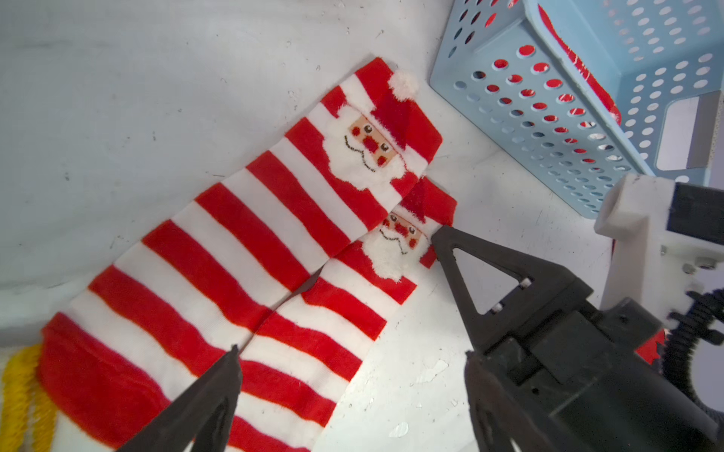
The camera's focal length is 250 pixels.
1. Estimate, in the real 3D scene, the distance from the spot at x=336, y=332 to the spot at x=159, y=342.
9.7 cm
2. How long would a straight line from the spot at x=122, y=188 to the spot at x=349, y=232 be?
approx 12.1 cm
3. distance camera the spot at x=429, y=179
20.3 cm, roughly.
4. Camera-to-spot at x=238, y=375 range?
Its depth is about 9.1 cm.
